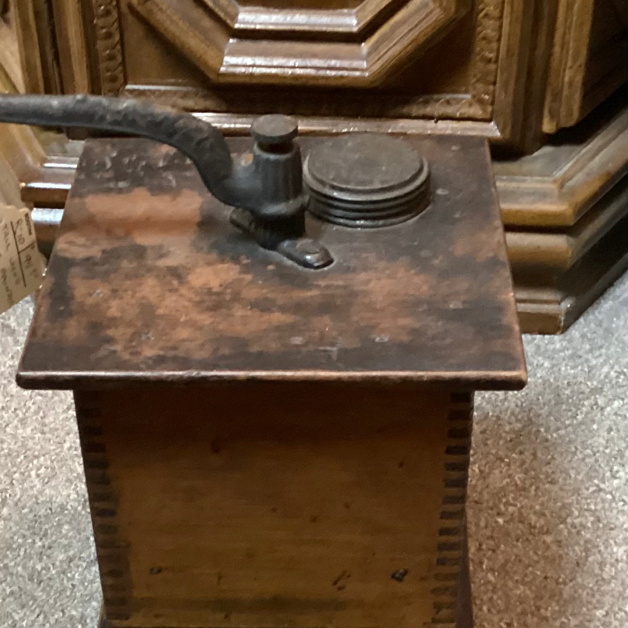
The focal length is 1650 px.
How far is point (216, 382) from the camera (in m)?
0.560
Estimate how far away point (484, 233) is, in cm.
61.2
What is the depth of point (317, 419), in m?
0.583
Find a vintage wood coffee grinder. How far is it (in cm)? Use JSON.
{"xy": [260, 439], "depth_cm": 58.9}
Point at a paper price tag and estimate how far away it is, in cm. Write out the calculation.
Position in the image: (8, 256)
Edge pixels: (5, 204), (9, 308)
Apparent size = √((9 - 5)² + (308 - 204)²) = 104 px
True size ≈ 4.2 cm
Distance = focal length · true size / apparent size = 1650 · 4.2 / 104 = 66.6 cm
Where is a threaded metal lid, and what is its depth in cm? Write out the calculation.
Position in the image: (366, 181)
Edge pixels: (303, 177), (430, 183)
Apparent size = √((430 - 303)² + (183 - 177)²) = 127 px
True size ≈ 4.7 cm
Distance = focal length · true size / apparent size = 1650 · 4.7 / 127 = 61.1 cm
